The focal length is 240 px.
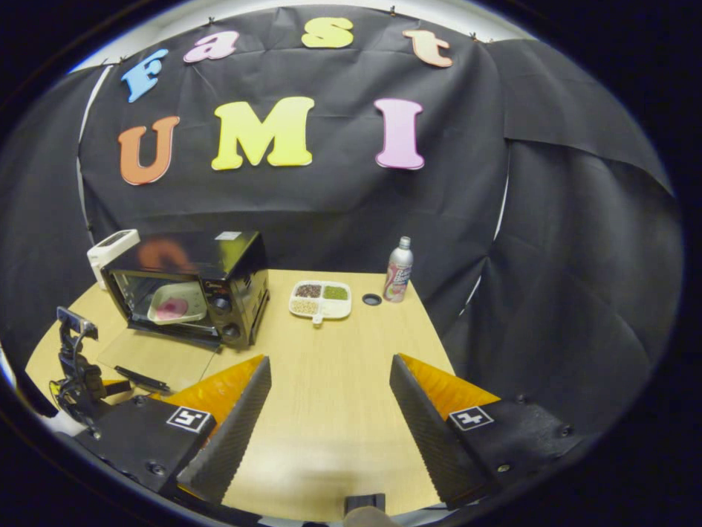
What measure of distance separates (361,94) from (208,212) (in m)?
0.724

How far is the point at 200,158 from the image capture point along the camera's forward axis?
63.8cm

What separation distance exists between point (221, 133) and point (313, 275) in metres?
0.655

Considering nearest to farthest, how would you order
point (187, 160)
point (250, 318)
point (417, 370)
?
point (417, 370) < point (250, 318) < point (187, 160)

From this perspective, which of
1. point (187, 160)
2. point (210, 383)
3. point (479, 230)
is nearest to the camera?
point (210, 383)

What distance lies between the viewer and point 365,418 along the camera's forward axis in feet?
1.024

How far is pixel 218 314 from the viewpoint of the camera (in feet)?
1.208

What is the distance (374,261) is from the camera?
2.871 feet

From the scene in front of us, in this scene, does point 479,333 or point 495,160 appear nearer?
point 495,160

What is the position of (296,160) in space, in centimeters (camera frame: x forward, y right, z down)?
(69.9, -17.1, -38.1)

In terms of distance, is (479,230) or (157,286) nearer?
(157,286)

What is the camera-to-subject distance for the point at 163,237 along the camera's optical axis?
0.483 metres

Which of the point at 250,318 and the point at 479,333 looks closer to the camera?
the point at 250,318

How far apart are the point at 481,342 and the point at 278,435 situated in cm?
94.5

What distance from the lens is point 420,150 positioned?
27.72 inches

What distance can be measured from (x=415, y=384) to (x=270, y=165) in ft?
2.574

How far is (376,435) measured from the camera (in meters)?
0.281

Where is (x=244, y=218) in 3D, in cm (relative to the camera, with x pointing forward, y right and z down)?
(75.5, -36.6, -17.8)

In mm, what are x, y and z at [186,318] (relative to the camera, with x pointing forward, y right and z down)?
(403, -342, 132)

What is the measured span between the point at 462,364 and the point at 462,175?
3.145 ft

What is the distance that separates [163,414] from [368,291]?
0.657m

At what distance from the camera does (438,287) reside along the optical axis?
0.969 m

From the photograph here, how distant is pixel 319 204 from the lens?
30.07 inches
